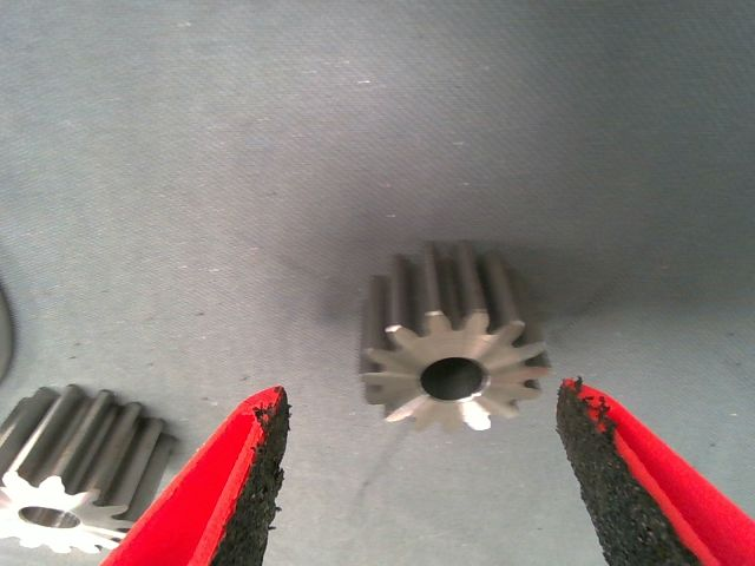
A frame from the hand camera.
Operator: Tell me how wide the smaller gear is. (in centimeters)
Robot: 3.8
